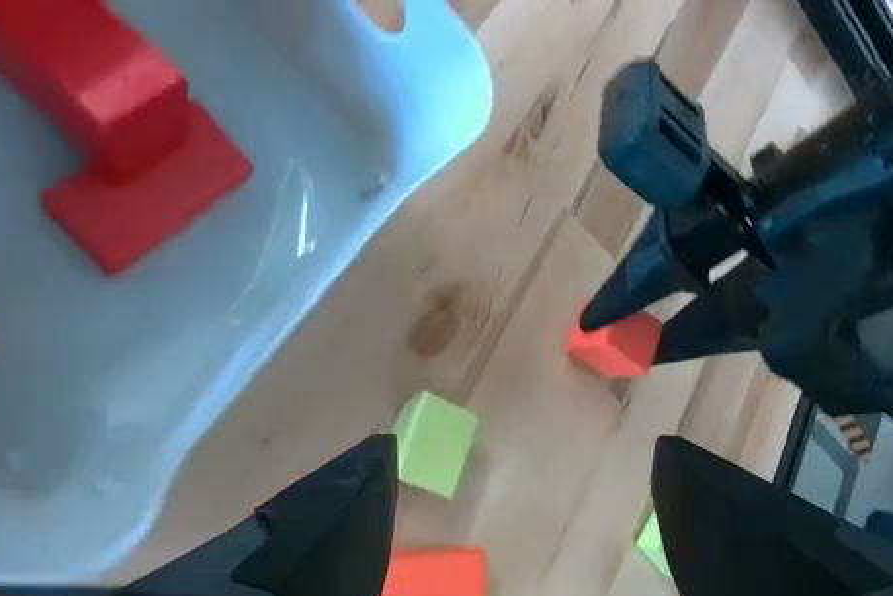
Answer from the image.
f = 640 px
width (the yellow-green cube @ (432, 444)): 3.3 cm
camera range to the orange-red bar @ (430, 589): 25.1 cm
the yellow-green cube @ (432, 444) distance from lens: 25.5 cm
